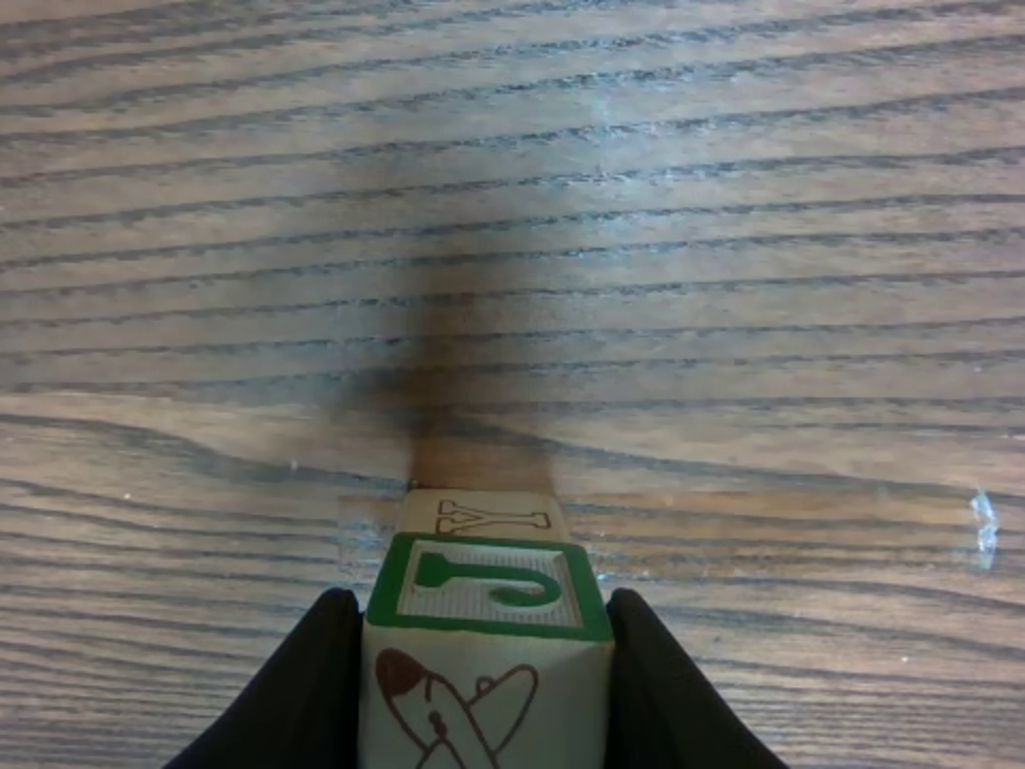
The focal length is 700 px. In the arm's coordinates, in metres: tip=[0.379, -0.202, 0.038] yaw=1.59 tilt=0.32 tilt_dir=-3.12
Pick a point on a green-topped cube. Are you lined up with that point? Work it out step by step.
Green-topped cube: pixel (483, 592)
Spot straight below the gripper: (456, 631)
Offset right in the image ≈ 0.004 m
Offset up in the image ≈ 0.008 m
Image right, in the arm's axes = (cos(yaw), sin(yaw)) = (cos(1.59), sin(1.59)) = (-0.019, 1.000)
Image up, in the arm's axes = (-sin(yaw), cos(yaw)) = (-1.000, -0.019)
Move = offset right · image right + offset up · image up = 0.004 · (-0.019, 1.000) + 0.008 · (-1.000, -0.019) = (-0.008, 0.004) m
New position = tip + move = (0.379, -0.202) + (-0.008, 0.004) = (0.371, -0.198) m
Distance to move = √((-0.008)² + 0.004²) = 0.009 m
Lined up (within 0.02 m)? 0.009 < 0.02, so yes
